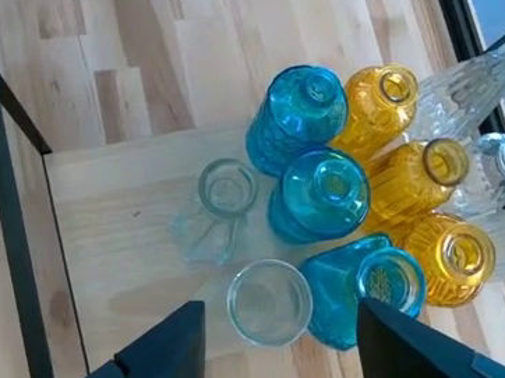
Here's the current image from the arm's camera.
How far must you still advance to be level with the amber-yellow vase at (449, 246), in cm? Something like 20.3 cm.
How far must you still advance to be level with the teal-blue vase at (363, 269), in cm? Something like 15.3 cm.
How far must you still advance to be level with the amber vase at (416, 176), in cm? Something like 22.5 cm.
